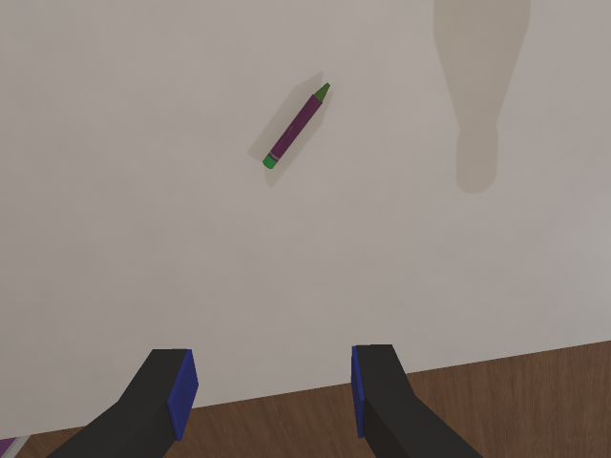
[request] Please determine whether point (510,370) is closer to the camera than point (235,26).
[reply] No.
[request] Please determine whether point (165,96) is closer to the camera than point (339,457).
[reply] Yes.
[request] Please determine whether the marker seen at (296,126) is closer to the camera than point (431,379).
[reply] Yes.
